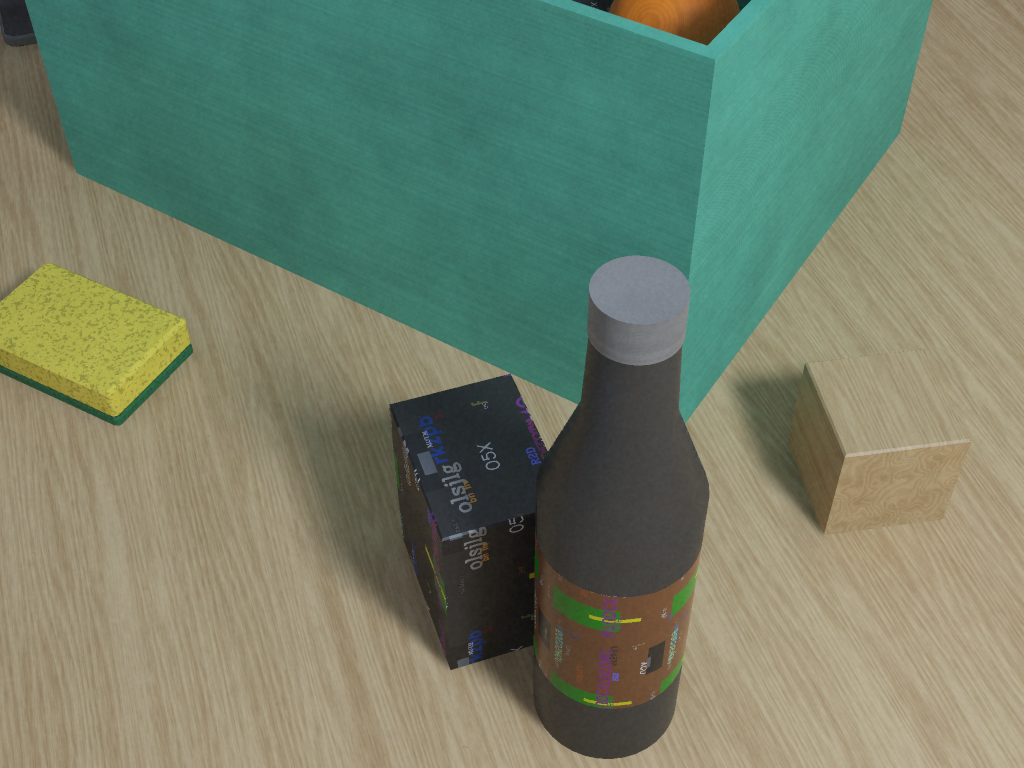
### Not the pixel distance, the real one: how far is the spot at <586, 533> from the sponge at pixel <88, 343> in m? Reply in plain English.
I'd say 0.337 meters.

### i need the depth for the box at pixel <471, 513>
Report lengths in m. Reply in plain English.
The depth is 0.521 meters.

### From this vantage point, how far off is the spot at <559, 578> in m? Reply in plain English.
Maybe 0.476 meters.

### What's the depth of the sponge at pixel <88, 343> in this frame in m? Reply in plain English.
Approximately 0.681 meters.

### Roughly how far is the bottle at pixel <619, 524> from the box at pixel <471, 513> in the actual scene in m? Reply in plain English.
My estimate is 0.091 meters.

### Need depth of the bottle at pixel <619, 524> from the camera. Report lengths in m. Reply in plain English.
I'd estimate 0.445 meters.

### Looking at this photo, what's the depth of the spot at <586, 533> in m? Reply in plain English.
The camera is 0.451 meters from the spot at <586, 533>.

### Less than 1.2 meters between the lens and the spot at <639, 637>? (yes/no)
yes

